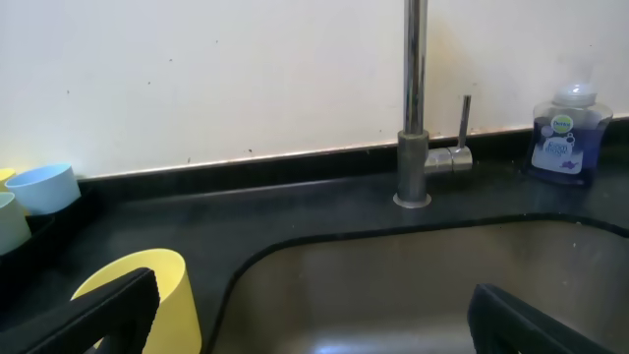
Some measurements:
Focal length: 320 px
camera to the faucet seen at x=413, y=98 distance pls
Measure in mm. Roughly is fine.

355 millimeters.

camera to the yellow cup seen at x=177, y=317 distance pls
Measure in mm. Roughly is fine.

221 millimeters.

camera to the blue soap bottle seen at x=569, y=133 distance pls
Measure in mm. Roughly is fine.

385 millimeters.

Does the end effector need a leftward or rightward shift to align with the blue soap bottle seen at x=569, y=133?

Right.

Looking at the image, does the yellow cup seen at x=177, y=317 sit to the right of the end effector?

No.

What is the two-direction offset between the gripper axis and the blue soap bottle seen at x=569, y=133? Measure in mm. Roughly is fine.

Right by 304 millimeters, down by 56 millimeters.

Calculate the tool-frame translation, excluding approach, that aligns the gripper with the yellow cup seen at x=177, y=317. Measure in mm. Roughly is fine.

Left by 95 millimeters, down by 112 millimeters.

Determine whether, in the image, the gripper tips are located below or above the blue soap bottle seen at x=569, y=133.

Below.

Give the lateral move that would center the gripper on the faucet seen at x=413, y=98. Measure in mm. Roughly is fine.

Right by 105 millimeters.

